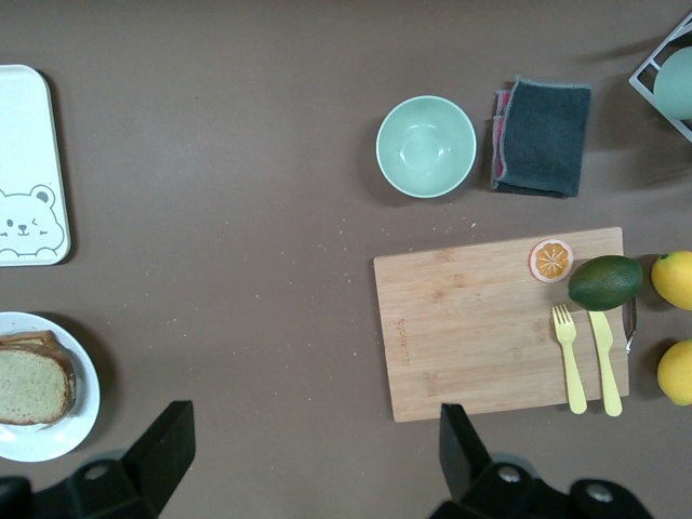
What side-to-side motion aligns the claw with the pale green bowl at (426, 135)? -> Just about 11.4 cm to the right.
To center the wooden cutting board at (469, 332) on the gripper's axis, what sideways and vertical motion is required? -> Move the gripper 18.0 cm to the right and 8.4 cm down.
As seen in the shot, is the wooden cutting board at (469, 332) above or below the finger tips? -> In the shot, the wooden cutting board at (469, 332) is above the finger tips.
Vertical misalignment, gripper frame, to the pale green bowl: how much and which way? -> Jog 17.6 cm up.
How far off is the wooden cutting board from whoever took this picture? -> 57.1 cm or so.
